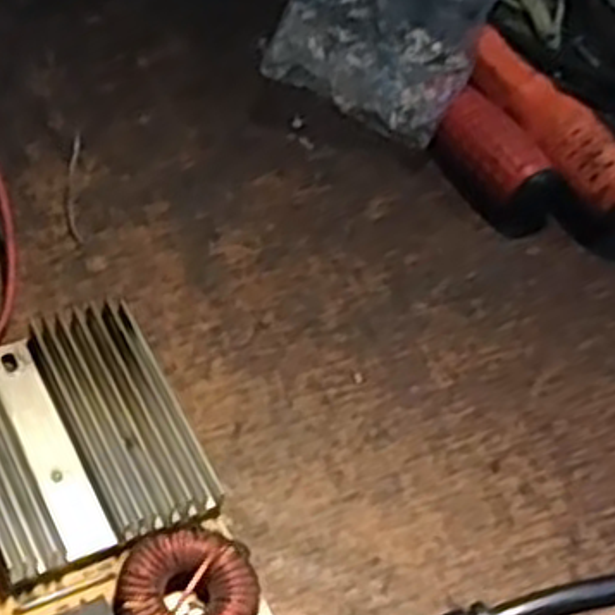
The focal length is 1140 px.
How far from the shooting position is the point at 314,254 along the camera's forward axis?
1.225 feet

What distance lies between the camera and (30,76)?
15.75 inches

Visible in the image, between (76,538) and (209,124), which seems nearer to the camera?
(76,538)

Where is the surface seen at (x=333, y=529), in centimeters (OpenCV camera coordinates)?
(0.7, 6.1, 31.4)

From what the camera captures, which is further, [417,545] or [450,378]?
[450,378]

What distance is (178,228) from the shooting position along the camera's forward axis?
1.213ft

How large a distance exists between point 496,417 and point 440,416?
17 mm

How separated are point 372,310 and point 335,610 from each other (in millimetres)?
101

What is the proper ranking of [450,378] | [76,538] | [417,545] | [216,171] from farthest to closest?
[216,171], [450,378], [417,545], [76,538]

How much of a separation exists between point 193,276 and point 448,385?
0.279 ft

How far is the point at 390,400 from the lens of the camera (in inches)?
13.50

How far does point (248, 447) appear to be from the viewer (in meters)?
0.325

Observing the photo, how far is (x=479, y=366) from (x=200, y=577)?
0.118m

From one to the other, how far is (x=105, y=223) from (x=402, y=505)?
131 mm

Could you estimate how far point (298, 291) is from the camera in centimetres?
36.3

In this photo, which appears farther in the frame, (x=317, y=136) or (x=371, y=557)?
(x=317, y=136)

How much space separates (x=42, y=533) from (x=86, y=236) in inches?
4.33

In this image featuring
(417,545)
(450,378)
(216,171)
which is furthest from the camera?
(216,171)

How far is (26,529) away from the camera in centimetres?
28.6

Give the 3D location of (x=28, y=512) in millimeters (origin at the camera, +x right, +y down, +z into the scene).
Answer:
(-72, 53, 290)

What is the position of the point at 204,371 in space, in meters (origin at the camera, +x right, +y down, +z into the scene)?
(-0.031, 0.019, 0.338)

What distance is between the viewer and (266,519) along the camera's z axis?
0.312m

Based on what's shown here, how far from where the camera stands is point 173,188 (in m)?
0.379
